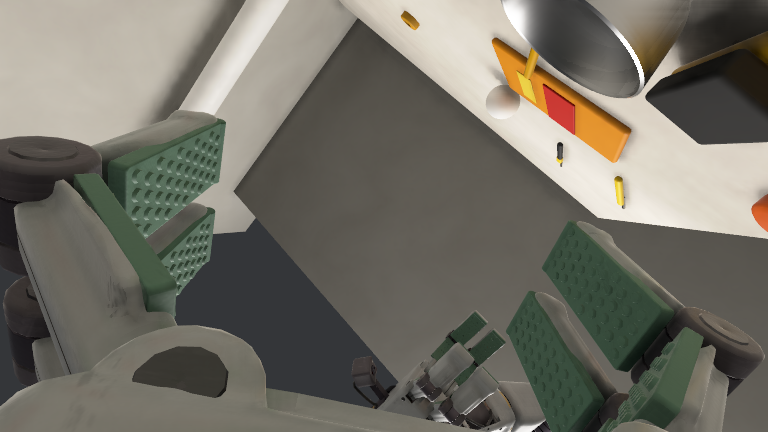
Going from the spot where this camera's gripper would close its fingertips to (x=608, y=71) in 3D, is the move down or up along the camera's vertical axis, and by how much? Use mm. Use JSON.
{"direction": "up", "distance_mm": 100}

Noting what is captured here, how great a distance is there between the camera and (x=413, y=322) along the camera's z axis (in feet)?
5.883

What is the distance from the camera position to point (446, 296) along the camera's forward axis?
1734mm

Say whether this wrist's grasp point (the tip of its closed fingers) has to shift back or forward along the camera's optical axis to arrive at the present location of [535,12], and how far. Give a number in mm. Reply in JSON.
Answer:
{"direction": "forward", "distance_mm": 119}

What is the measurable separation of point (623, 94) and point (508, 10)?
0.088 meters

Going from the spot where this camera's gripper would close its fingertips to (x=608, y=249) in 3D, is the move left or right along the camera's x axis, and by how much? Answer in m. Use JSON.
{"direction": "right", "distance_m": 0.064}

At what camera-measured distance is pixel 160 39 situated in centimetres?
126.3

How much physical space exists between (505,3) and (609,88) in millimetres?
84

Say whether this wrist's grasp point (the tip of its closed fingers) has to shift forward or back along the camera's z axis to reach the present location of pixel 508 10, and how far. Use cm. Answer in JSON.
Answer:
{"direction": "forward", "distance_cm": 11.2}

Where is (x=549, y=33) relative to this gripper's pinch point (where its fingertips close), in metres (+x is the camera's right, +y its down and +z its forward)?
(0.112, -0.131, 0.126)

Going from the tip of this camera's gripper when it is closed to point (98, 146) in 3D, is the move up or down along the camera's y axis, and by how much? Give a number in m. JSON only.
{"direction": "up", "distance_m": 0.022}

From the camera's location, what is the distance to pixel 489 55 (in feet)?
1.982

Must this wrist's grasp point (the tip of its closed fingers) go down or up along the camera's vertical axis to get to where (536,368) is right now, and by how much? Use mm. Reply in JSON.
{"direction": "down", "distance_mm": 42}

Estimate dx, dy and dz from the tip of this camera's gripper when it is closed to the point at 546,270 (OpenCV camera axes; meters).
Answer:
(0.056, 0.011, 0.001)

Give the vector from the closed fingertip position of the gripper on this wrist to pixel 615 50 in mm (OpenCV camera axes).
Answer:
(146, -113, 109)

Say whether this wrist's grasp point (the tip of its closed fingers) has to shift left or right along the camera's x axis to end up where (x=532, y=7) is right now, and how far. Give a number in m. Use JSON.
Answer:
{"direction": "right", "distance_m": 0.096}

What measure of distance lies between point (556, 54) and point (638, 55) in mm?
90

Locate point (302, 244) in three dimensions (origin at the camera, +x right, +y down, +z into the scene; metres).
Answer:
(-0.434, 0.152, 2.009)

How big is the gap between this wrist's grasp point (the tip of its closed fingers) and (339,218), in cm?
181.2

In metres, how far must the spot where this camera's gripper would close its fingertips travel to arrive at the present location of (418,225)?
1.656
